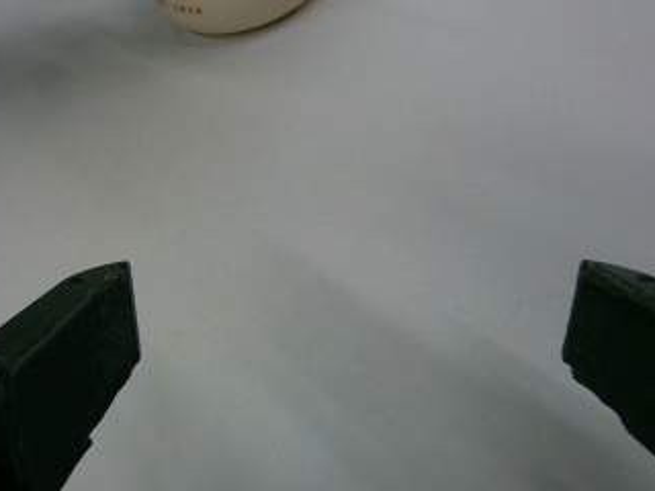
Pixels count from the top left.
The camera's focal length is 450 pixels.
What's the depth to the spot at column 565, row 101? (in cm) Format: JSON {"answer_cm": 17.1}
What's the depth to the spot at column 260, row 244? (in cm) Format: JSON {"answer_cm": 16.0}
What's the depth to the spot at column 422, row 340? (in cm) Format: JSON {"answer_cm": 13.2}
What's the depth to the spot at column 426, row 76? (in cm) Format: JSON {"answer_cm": 19.2}
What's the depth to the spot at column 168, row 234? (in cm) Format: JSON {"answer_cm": 17.0}
